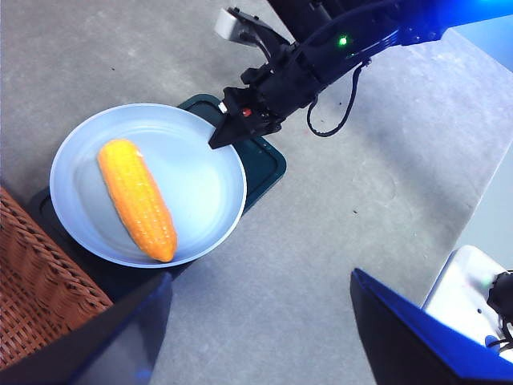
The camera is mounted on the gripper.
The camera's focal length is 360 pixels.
If the left and right halves of the photo were swapped, would the corn end up in the right half?
Answer: Yes
Which word, left or right, makes 'the corn is not to the ___ of the gripper' true from the camera's view?
Answer: Right
Would the basket seen at (32, 297) get closer to the centre if the camera's view shifted right?
Answer: No
